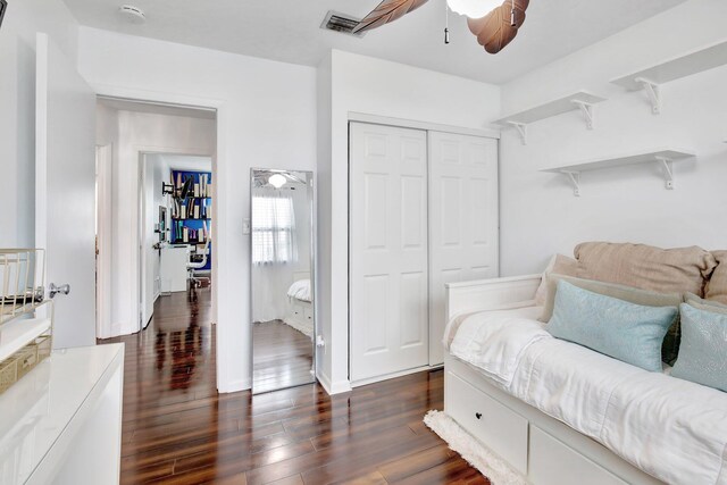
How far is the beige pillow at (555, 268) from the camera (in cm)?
240.0
